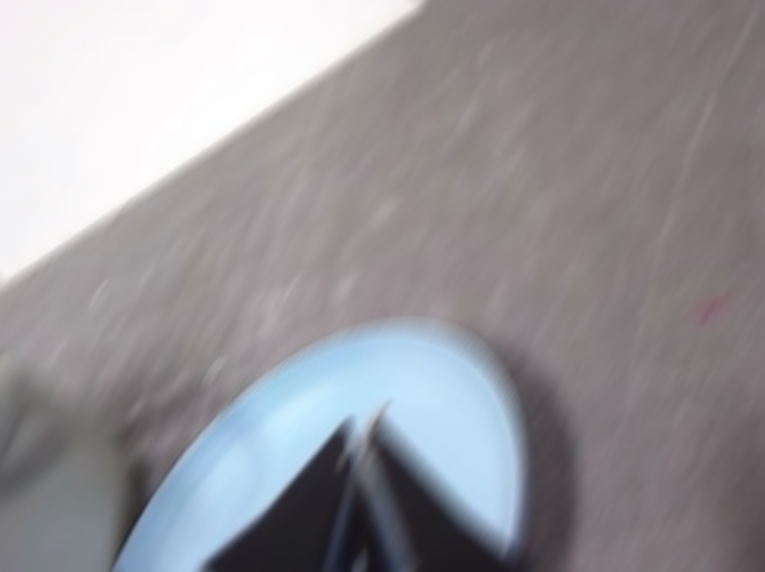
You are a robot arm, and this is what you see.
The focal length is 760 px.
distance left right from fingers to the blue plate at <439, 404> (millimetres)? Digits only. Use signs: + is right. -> +34
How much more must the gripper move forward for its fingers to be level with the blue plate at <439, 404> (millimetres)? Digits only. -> 162
